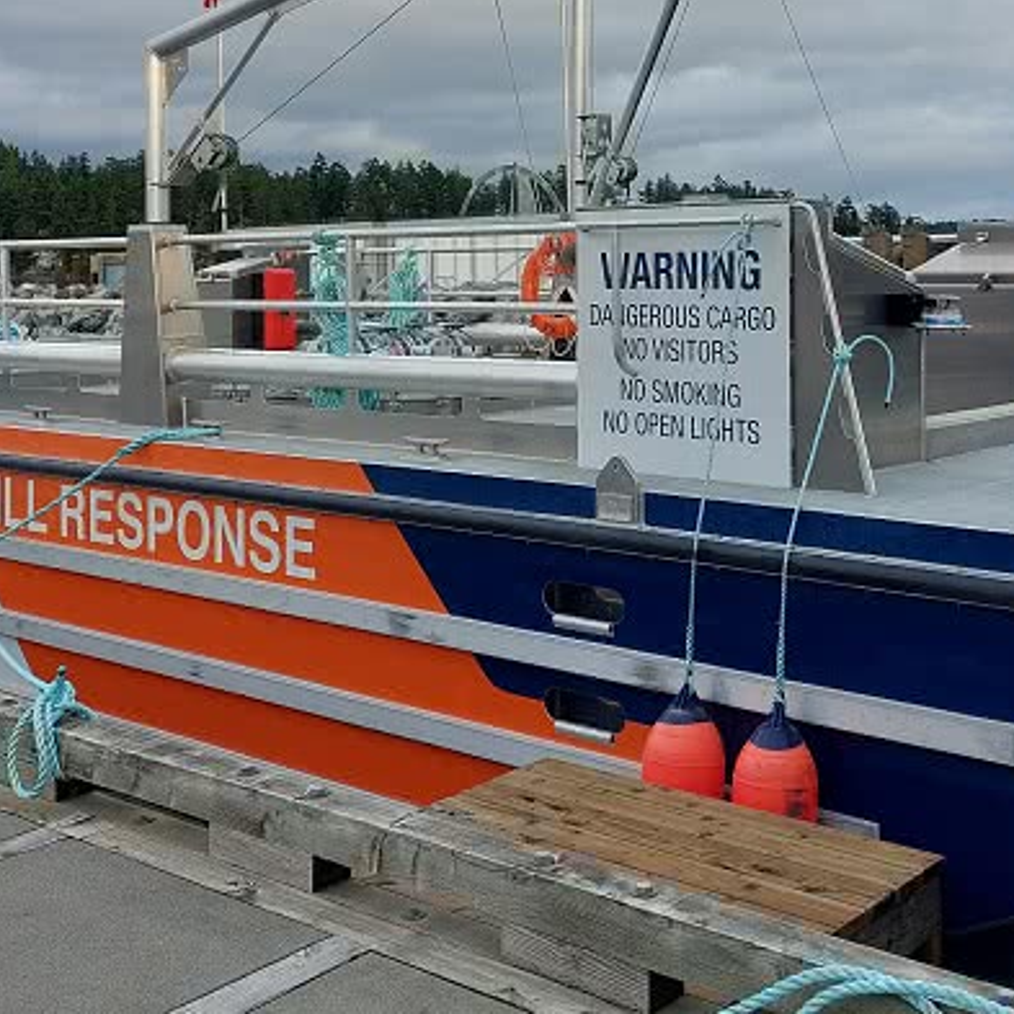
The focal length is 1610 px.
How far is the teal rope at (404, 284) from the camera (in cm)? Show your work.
Edges: (406, 247), (406, 333)
Physical span ≈ 37.3 cm
Span in the image = 333 − 247 = 86 px
Depth = focal length × physical span / span in the image = 1610 × 37.3 / 86 = 698.3 cm
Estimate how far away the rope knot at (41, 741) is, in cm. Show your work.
Edges: (67, 673), (18, 797)
Physical span ≈ 35.1 cm
Span in the image = √((67 − 18)² + (797 − 673)²) = 133 px
Depth = focal length × physical span / span in the image = 1610 × 35.1 / 133 = 424.9 cm
